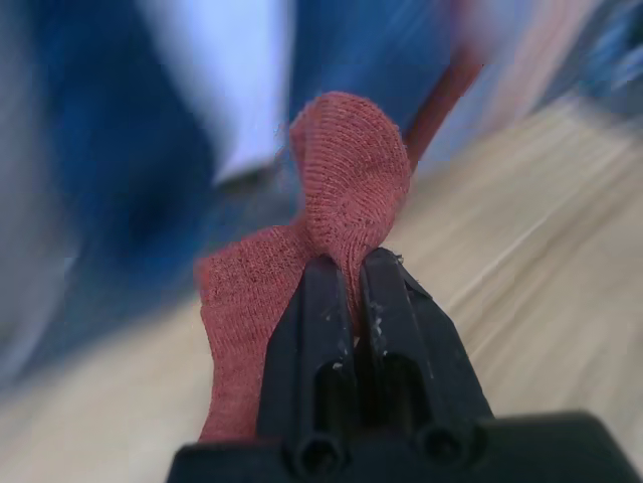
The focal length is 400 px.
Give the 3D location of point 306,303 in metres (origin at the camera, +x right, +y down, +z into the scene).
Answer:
(-0.003, 0.011, 0.075)

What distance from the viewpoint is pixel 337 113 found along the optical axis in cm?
9.7

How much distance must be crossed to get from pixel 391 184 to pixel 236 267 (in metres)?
0.050

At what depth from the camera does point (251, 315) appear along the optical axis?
4.31 inches

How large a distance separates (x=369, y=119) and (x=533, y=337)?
0.214 meters

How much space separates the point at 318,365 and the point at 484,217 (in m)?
0.286

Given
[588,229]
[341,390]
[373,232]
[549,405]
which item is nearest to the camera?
[341,390]

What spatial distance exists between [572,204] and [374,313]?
0.356 metres

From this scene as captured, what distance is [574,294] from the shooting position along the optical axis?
0.923 feet

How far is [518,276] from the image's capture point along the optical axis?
0.919ft

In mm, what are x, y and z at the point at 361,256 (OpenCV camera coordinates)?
(8, 3, 88)

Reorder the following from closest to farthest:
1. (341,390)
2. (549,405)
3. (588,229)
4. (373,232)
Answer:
(341,390)
(373,232)
(549,405)
(588,229)

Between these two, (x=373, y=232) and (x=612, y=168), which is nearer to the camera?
(x=373, y=232)

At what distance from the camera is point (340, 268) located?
0.086 m

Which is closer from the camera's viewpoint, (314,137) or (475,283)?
(314,137)

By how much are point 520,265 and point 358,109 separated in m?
0.239

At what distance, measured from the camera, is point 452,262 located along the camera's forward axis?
0.274 m

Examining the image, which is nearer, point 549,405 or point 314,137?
point 314,137

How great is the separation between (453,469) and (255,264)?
7.7 cm

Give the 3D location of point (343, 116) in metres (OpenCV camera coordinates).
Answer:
(0.005, -0.031, 0.097)

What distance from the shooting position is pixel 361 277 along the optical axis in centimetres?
8.2

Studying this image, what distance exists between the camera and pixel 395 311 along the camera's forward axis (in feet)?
0.229

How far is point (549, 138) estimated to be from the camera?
43.1 centimetres
